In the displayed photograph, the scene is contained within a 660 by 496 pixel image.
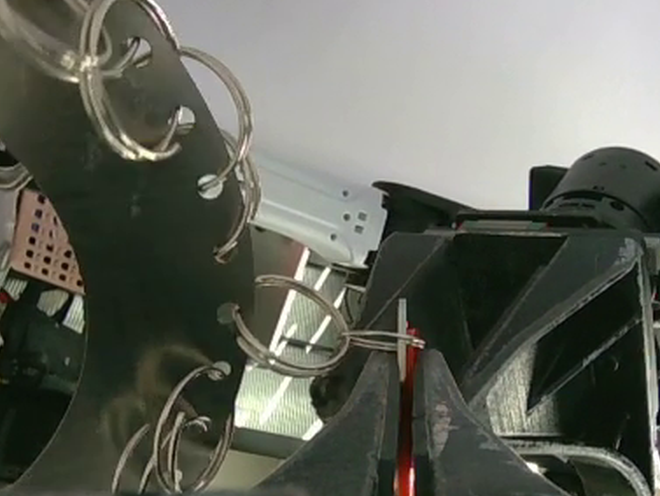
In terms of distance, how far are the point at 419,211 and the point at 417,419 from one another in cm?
47.5

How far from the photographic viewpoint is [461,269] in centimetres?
21.1

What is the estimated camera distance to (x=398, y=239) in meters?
0.220

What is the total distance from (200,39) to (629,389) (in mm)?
646

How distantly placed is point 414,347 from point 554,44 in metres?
0.661

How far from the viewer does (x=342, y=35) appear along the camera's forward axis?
72.9cm

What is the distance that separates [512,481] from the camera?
0.075 meters

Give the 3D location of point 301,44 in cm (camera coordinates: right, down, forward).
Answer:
(-2.8, -21.6, 74.1)

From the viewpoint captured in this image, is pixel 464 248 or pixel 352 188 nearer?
pixel 464 248

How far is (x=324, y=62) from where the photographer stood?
0.755m

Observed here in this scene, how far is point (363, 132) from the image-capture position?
819 mm

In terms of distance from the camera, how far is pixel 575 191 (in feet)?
0.878

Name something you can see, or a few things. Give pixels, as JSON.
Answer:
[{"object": "keyring", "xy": [140, 155]}]

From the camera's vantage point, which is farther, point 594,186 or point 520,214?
point 594,186

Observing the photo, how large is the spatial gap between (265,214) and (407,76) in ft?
1.100

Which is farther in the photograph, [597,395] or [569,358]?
[597,395]

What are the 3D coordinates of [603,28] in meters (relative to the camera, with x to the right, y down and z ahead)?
(0.286, -0.231, 0.691)

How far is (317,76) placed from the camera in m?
0.769
